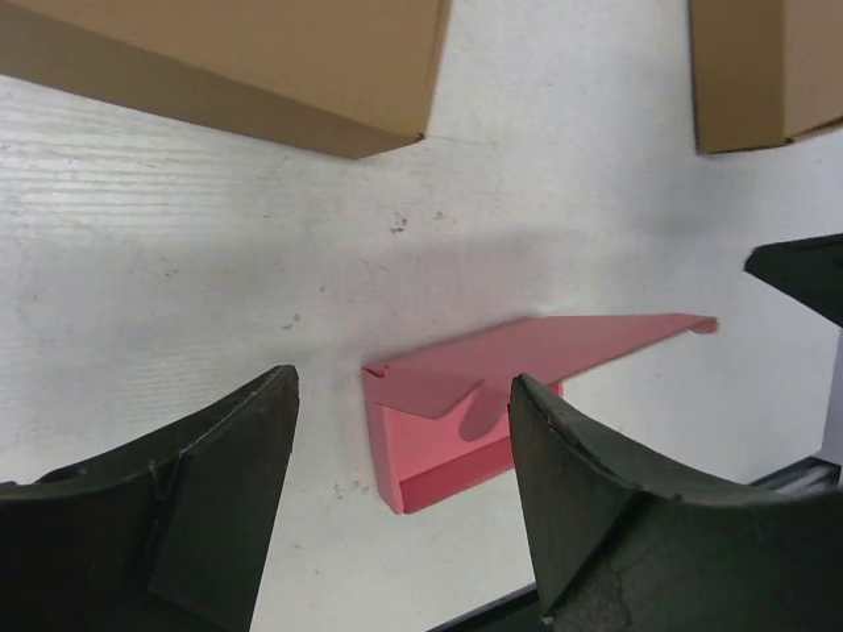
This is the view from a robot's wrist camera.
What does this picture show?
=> It shows a gripper's view of a partly open pink box on a pale surface, with brown cardboard boxes nearby.
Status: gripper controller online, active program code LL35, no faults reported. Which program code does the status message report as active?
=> LL35
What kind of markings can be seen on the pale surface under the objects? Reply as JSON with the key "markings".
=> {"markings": "small dark specks and scuffs"}
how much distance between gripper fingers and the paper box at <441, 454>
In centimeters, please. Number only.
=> 18.7
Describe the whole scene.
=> A pink box with its lid partly open sits on a pale, speckled surface, between two dark gripper fingers that reach in from the bottom. Parts of two brown cardboard boxes show along the top, and another dark object pokes in from the right edge.
